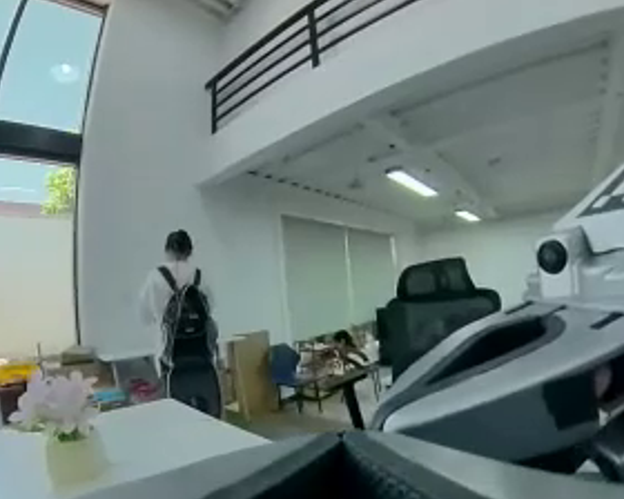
1. what's the real distance point (34, 339) to point (237, 141)
2.61 metres
2. Find the distance between point (157, 30) and the camera.
3.36 metres
3. Point (130, 219) is how far from the camera?
3.05 metres
4. Report the depth value at point (297, 141).
2.92 metres
5. Now find how far point (130, 219) is from point (208, 174).
0.95 metres
6. Range to point (83, 357)?
2.28 metres
